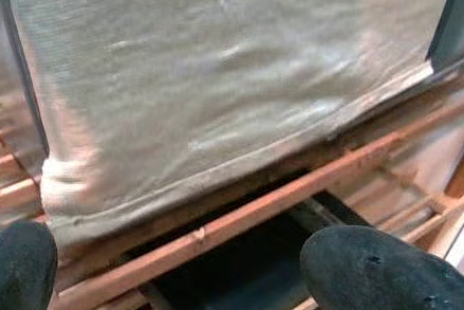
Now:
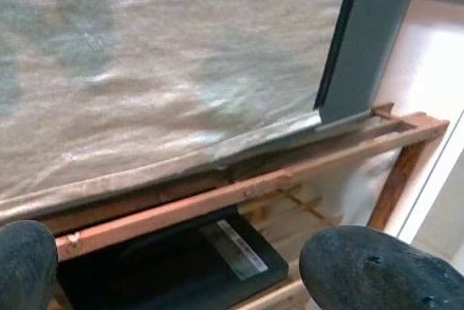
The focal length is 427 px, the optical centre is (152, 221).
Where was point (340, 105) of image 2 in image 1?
[451, 50]
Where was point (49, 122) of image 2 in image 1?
[178, 109]
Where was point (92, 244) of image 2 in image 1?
[218, 238]
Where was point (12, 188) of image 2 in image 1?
[137, 188]
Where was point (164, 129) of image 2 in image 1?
[287, 102]
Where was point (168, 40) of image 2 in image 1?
out of view
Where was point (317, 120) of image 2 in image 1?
[429, 71]
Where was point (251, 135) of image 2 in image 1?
[366, 98]
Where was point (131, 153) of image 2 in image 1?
[254, 134]
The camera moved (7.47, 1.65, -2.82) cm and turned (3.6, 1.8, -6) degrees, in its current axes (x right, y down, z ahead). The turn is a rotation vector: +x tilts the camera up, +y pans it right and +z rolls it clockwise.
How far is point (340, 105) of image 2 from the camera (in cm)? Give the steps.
In image 1: (451, 50)
Lens distortion: small
With the camera's turn undone = (451, 50) rotated by (-3.6, -1.8, 6) degrees = (440, 113)
Shift in x = 440 - 340 = 100 px
Pixels from centre = 440 - 152 = 288 px
Depth = (focal length × move right - pixels from centre × move ahead) / shift = (427 × 7.47 - 288 × (-2.82)) / 100 = (3189.69 - (-812.16)) / 100 = 4001.85 / 100 = 40.0 cm
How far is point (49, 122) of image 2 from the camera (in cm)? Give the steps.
In image 1: (178, 109)
Lens distortion: small
With the camera's turn undone = (178, 109) rotated by (-3.6, -1.8, 6) degrees = (174, 140)
Shift in x = 174 - 49 = 125 px
Pixels from centre = 174 - 152 = 22 px
Depth = (focal length × move right - pixels from centre × move ahead) / shift = (427 × 7.47 - 22 × (-2.82)) / 125 = (3189.69 - (-62.04)) / 125 = 3251.73 / 125 = 26.0 cm
